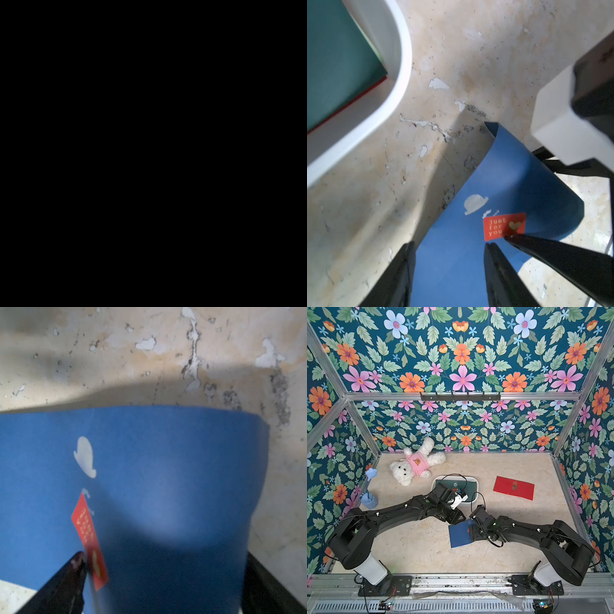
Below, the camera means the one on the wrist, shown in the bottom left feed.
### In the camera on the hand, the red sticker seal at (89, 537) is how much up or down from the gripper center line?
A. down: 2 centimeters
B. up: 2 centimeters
B

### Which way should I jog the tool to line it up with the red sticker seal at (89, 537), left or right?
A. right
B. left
B

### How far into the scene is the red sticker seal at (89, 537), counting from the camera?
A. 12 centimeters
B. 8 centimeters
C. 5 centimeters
B

